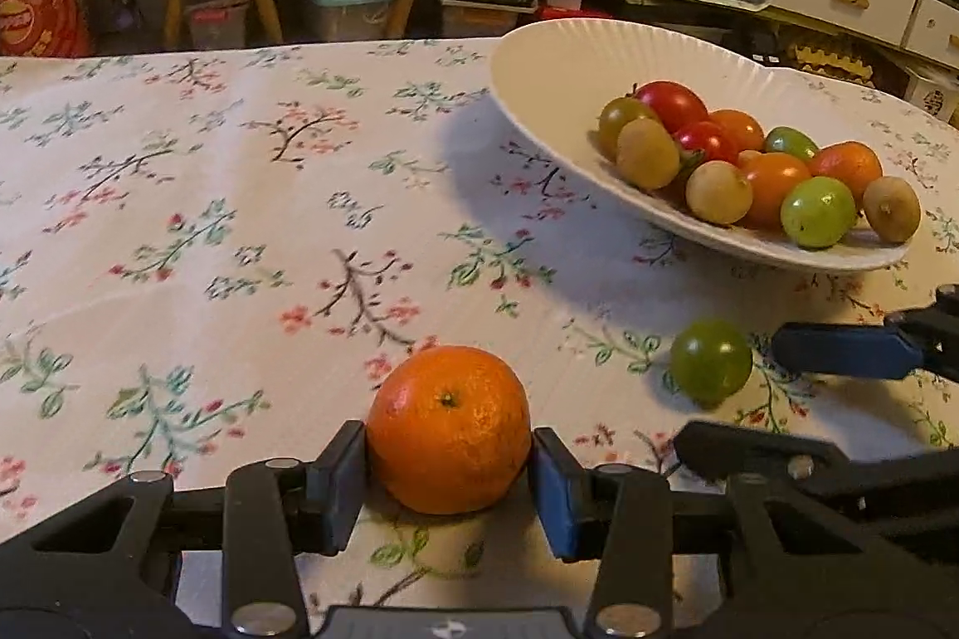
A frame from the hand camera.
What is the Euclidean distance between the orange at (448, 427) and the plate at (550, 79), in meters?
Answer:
Best guess: 0.206 meters.
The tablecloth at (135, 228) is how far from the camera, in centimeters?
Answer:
22.4 centimeters or so.
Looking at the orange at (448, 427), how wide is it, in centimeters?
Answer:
Roughly 3.8 centimeters.
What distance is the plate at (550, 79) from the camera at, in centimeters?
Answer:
The plate at (550, 79) sits about 28.2 centimeters away.
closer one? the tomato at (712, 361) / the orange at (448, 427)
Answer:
The orange, it seems.
